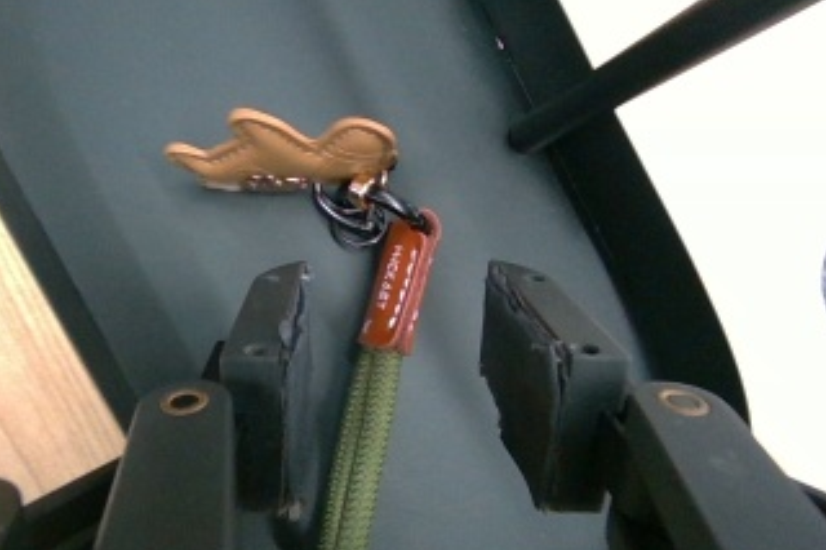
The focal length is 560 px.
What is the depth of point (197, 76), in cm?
16.4
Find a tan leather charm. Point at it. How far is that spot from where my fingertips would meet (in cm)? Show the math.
Where the fingertips would meet: pixel (394, 308), depth: about 11.2 cm
Tan leather charm: pixel (269, 158), depth: about 13.8 cm
Forward = object depth - fingertip depth = 13.8 - 11.2 = 2.6 cm
Right of the fingertips: about -2.9 cm
Down from the fingertips: about -3.5 cm
Distance = sqrt(forward^2 + right^2 + down^2) = sqrt(2.6^2 + (-2.9)^2 + (-3.5)^2) = 5.2 cm
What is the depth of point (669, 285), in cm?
17.2
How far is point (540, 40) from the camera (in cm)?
17.3
